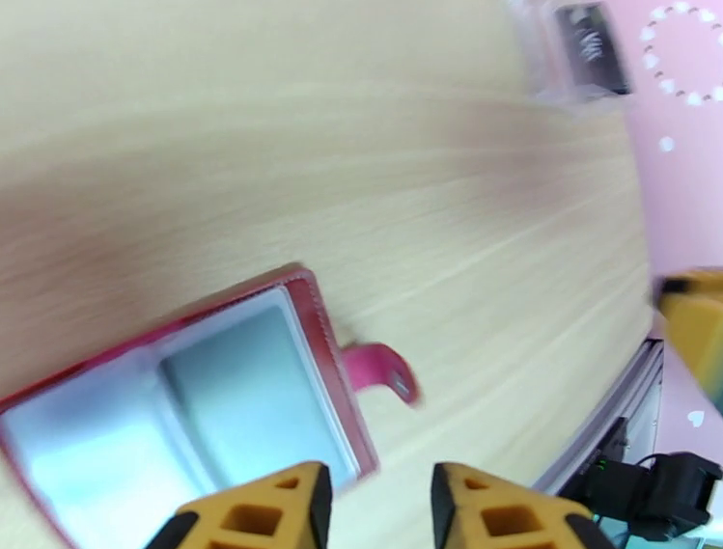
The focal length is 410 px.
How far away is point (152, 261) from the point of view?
0.439ft

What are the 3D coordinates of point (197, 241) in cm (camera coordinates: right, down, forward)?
(-6.2, -1.2, 14.4)

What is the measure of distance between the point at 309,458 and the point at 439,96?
7.89 inches

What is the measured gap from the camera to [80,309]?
0.386 ft

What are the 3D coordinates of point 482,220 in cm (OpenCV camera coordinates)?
(7.1, -3.2, 23.2)

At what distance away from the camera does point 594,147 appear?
0.338m

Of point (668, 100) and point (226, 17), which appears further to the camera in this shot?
point (668, 100)

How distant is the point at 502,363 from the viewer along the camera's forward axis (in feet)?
0.796

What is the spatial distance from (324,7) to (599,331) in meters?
0.351

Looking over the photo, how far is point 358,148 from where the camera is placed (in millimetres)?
184

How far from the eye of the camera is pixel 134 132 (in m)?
0.128

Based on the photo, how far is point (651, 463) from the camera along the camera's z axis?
29.2 centimetres

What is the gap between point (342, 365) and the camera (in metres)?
0.174

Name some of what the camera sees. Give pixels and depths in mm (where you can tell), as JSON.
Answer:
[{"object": "card holder", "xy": [178, 401], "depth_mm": 130}, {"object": "dark credit card", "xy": [593, 47], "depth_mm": 266}, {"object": "clear plastic box", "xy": [554, 45]}]

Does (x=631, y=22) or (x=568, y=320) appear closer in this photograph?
(x=568, y=320)

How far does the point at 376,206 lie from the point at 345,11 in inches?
4.28

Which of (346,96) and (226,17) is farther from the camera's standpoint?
(346,96)

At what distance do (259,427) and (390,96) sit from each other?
168 millimetres
